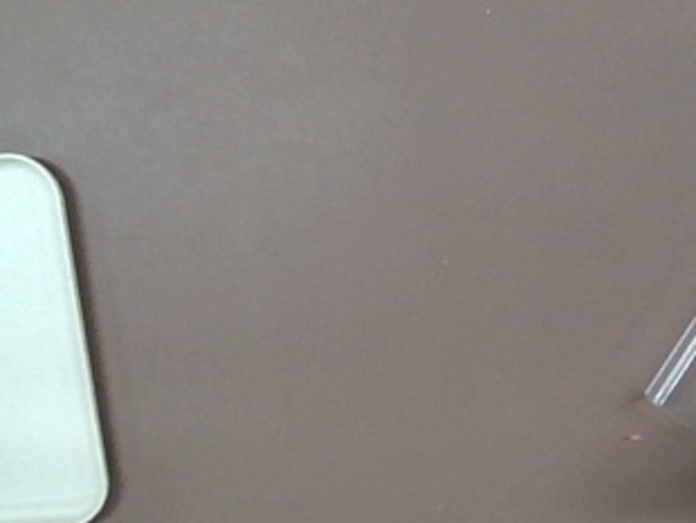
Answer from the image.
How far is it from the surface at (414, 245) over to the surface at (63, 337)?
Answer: Roughly 24.9 cm
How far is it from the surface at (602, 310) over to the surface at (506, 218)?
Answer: Roughly 8.8 cm
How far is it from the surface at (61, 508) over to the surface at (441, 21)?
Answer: Roughly 42.4 cm
